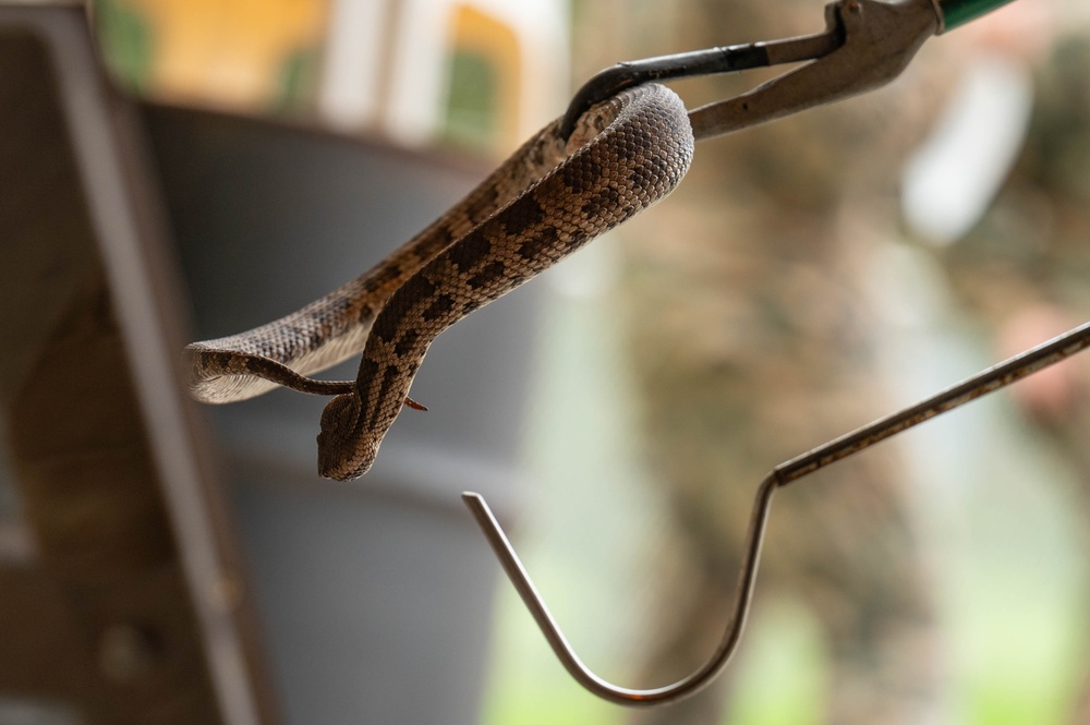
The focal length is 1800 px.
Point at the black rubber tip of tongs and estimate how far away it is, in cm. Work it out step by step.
Location: (698, 68)
Opposite edges: (573, 96), (842, 33)
Span in pixels = √((842 − 573)² + (96 − 33)²) = 276 px
Real span ≈ 10.6 cm
Depth = focal length × real span / span in pixels = 1800 × 10.6 / 276 = 69.1 cm
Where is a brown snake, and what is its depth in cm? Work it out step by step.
Location: (456, 272)
Opposite edges: (216, 402), (682, 110)
Span in pixels = √((682 − 216)² + (402 − 110)²) = 550 px
Real span ≈ 18.9 cm
Depth = focal length × real span / span in pixels = 1800 × 18.9 / 550 = 61.9 cm
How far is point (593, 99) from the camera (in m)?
0.67
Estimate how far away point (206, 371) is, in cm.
64.4
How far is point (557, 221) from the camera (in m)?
0.60
